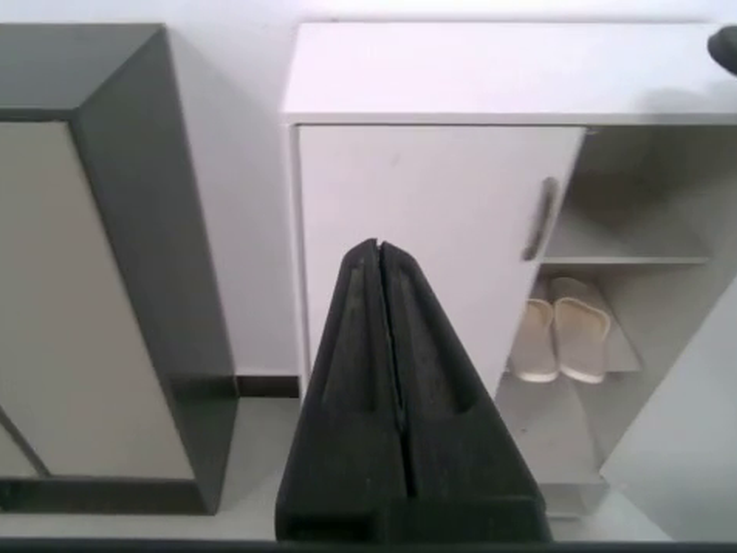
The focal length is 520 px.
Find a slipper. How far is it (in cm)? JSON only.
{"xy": [581, 326], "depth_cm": 76.8}
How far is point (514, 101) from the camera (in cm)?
42.8
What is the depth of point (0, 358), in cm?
63.5
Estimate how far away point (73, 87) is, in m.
0.46
